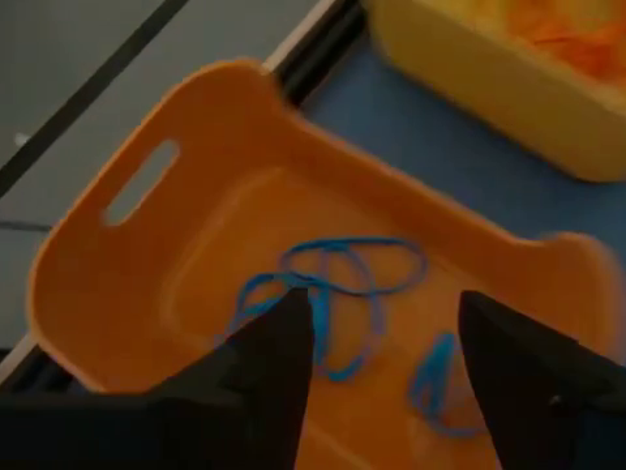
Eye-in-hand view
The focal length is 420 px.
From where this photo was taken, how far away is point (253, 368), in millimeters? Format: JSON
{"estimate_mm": 67}
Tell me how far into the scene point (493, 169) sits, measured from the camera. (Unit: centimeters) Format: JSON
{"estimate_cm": 24.3}
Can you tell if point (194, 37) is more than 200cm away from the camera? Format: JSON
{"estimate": false}
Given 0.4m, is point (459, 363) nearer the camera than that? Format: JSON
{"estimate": true}
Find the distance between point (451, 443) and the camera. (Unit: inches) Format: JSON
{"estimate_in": 8.0}
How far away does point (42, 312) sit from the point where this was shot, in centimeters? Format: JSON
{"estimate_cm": 17.7}
